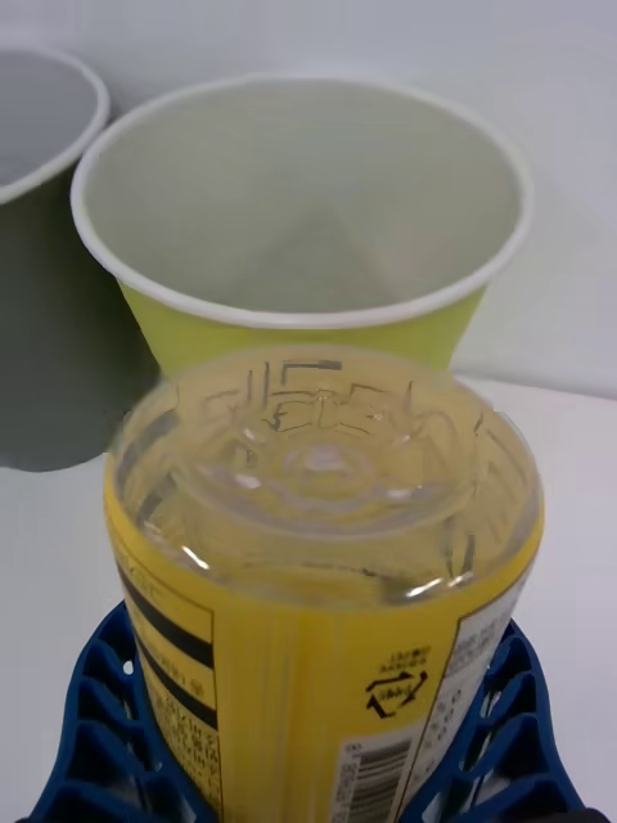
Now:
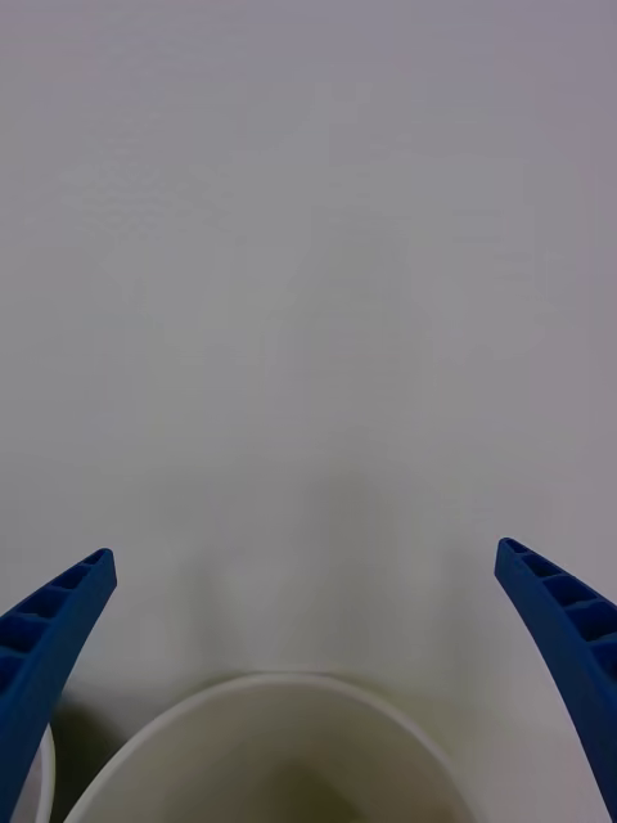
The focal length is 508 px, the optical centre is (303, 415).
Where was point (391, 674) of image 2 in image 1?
[438, 89]
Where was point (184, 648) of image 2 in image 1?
[235, 37]
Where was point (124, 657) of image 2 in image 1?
[172, 53]
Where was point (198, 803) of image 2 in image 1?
[233, 214]
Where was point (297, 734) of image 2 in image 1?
[333, 156]
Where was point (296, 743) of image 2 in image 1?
[330, 169]
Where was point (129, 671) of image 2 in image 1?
[176, 79]
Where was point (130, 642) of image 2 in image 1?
[181, 24]
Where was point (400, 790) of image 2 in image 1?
[423, 198]
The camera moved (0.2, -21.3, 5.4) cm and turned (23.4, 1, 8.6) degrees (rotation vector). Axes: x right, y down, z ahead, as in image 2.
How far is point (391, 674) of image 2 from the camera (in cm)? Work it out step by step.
In image 1: (438, 89)
Lens distortion: small
With the camera's turn undone = (438, 89) rotated by (-23.4, -1, -8.6) degrees = (380, 319)
Parallax in y = 319 - 674 = -355 px
Pixels from centre = 319 - 415 = -96 px
Depth = (focal length * move down - pixels from centre * move ahead) / parallax = (508 * (-21.3) - (-96) * 5.4) / (-355) = (-10820.4 - (-518.4)) / (-355) = -10302 / (-355) = 29.0 cm
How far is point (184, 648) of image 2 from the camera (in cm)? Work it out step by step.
In image 1: (235, 37)
Lens distortion: too large to triangulate
Depth by eye: about 29.2 cm
